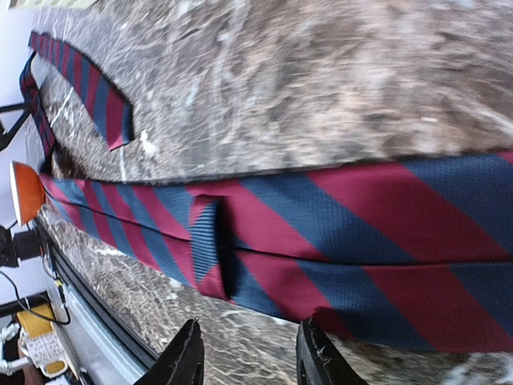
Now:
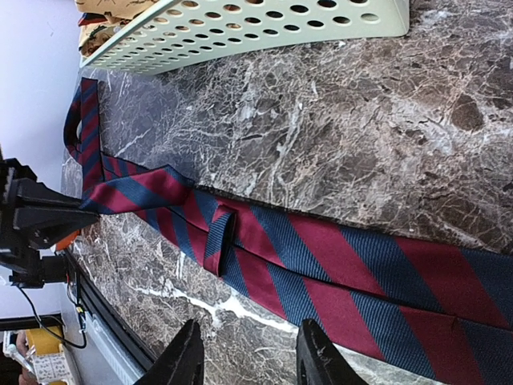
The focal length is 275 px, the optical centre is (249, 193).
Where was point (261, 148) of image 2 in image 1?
[202, 43]
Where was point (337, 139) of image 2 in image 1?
[301, 6]
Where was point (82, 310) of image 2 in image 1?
[60, 284]
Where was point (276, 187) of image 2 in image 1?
[224, 86]
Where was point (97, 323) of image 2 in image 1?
[73, 295]
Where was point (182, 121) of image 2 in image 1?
[117, 43]
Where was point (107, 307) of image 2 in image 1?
[78, 276]
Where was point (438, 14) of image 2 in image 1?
out of view
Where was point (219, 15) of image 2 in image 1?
out of view
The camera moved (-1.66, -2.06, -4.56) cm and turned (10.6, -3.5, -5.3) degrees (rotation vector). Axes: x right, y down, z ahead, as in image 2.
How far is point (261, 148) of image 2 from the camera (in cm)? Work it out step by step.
Match in image 1: (202, 43)
Lens distortion: too large to triangulate
Depth ≈ 17.0 cm
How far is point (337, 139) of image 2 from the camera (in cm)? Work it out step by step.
Match in image 1: (301, 6)
Lens distortion: too large to triangulate
Depth ≈ 13.7 cm
